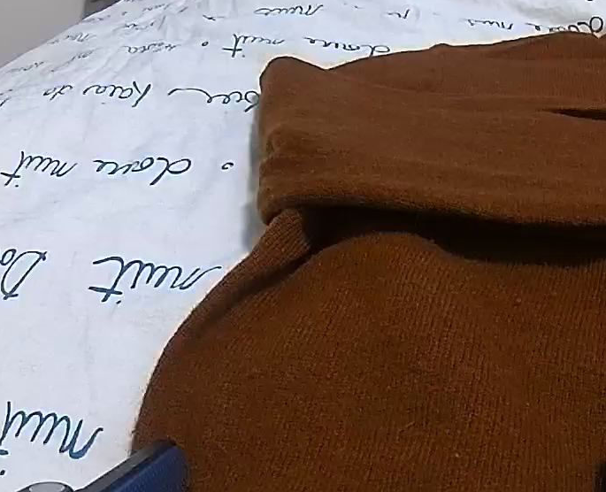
**I want to know how far pixel (370, 380) is from the camera. No need to be exact.**
around 15 centimetres

**What's the depth of pixel (359, 166) in this frame? No need to be exact.**
around 21 centimetres

**How much distance lies between pixel (429, 283) and pixel (458, 474), point to point? No need to be exact.**
around 6 centimetres

**what is distance of pixel (364, 264) to the camera
No need to be exact.**
around 19 centimetres

**What's the depth to pixel (458, 474)? No need to be exact.**
around 13 centimetres

**Estimate the distance that separates pixel (364, 264) and pixel (359, 166). No need to be exact.**
around 4 centimetres

**Is pixel (66, 445) at less than 30 centimetres from the camera? Answer yes or no.**
yes

